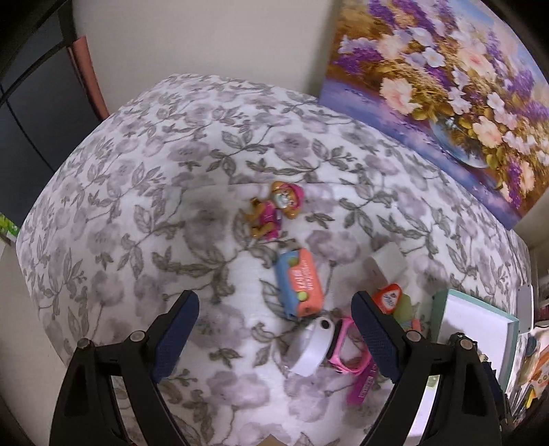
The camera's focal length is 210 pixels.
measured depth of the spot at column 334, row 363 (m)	0.177
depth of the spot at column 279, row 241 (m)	0.244
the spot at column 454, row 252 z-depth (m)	0.247
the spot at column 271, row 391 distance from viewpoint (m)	0.173
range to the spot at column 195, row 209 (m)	0.256
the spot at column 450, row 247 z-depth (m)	0.250
